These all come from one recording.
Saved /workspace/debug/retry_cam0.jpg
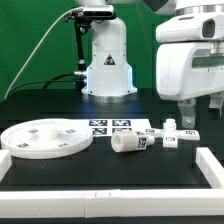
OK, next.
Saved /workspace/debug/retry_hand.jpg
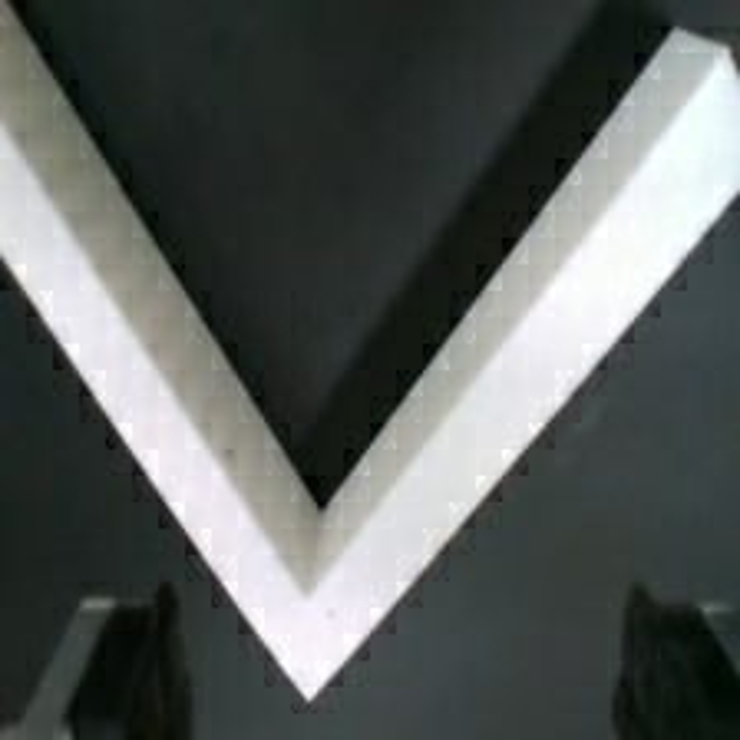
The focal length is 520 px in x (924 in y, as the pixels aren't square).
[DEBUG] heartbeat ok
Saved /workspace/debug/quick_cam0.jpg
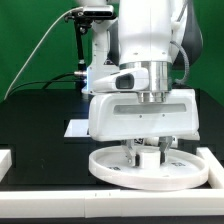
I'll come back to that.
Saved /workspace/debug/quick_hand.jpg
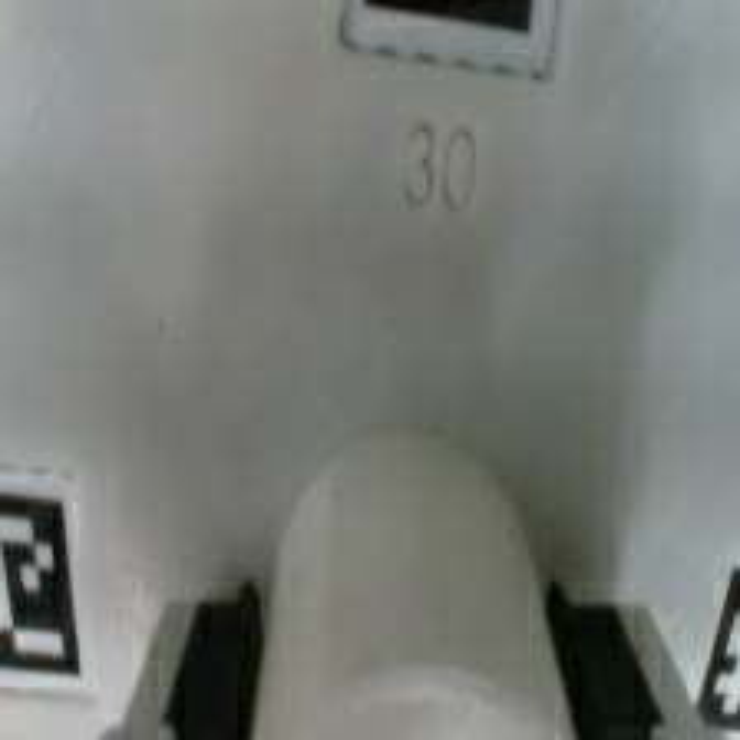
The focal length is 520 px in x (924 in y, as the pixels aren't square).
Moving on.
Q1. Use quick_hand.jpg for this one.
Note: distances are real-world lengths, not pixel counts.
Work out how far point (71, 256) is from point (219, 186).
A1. I get 2.4 cm.

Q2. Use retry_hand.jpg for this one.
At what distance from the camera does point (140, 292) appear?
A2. Approximately 16.8 cm.

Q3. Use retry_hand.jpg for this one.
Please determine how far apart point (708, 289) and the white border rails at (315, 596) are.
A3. About 14.3 cm apart.

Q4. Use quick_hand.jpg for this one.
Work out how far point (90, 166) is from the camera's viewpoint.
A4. Roughly 7.5 cm from the viewpoint.

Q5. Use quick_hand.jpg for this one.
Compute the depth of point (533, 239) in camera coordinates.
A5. About 7.9 cm from the camera.

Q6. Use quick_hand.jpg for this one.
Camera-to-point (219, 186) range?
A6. It's 7.6 cm away.

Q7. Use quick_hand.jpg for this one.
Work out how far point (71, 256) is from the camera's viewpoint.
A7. Its depth is about 7.9 cm.

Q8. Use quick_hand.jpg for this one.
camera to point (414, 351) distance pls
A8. 8.3 cm or so.

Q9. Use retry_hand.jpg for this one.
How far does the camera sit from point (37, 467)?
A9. Approximately 21.0 cm.

